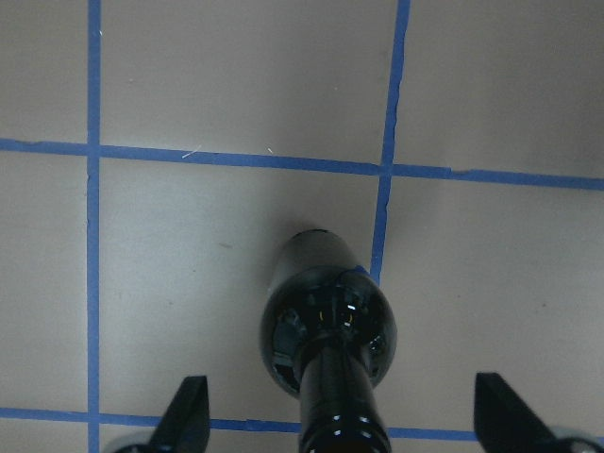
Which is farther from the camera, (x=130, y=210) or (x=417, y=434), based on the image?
(x=417, y=434)

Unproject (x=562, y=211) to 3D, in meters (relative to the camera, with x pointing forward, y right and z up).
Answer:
(0.374, 0.220, 0.012)

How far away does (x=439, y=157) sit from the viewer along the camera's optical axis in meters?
0.364

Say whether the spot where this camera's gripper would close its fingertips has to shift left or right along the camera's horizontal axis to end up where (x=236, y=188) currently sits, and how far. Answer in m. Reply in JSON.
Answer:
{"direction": "left", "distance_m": 0.070}

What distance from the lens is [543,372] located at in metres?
0.397

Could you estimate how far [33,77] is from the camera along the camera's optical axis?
1.140ft

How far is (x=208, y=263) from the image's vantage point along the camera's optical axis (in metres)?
0.374

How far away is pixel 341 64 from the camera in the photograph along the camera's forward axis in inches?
13.81

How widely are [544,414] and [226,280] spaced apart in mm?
318

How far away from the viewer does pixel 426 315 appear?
38.6 cm

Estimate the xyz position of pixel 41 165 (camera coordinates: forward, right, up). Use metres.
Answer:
(0.359, -0.218, 0.050)

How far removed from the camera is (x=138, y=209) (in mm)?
366

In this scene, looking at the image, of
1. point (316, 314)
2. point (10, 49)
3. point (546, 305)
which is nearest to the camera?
point (316, 314)

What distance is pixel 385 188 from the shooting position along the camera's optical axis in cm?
36.7

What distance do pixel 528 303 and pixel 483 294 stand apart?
4.1 centimetres

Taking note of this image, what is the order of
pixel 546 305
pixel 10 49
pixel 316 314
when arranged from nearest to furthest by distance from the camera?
pixel 316 314 < pixel 10 49 < pixel 546 305

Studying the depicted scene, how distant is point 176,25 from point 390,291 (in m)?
0.280

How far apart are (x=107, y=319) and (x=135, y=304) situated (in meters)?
0.029

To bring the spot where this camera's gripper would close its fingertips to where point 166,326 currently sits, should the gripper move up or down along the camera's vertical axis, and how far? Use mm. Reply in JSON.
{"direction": "down", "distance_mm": 30}

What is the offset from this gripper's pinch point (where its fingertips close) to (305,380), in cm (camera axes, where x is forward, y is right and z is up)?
(1.5, -1.2, -0.4)

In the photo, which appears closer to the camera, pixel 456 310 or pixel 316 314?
pixel 316 314

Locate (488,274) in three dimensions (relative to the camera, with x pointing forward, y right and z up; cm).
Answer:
(38.1, 15.9, -4.2)

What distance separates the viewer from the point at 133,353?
0.386 meters

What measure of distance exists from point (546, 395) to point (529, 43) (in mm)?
311

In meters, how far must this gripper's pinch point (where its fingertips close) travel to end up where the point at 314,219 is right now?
0.219

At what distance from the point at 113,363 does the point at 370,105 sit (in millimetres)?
316
